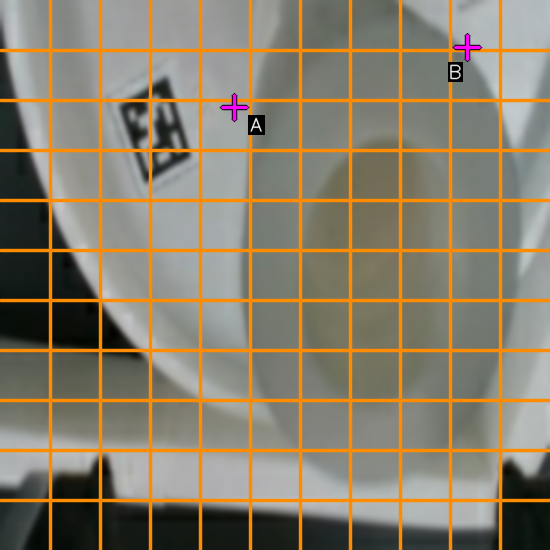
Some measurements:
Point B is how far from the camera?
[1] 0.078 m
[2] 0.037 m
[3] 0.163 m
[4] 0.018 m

3

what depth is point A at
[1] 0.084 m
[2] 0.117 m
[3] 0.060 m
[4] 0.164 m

4

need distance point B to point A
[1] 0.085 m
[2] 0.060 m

1

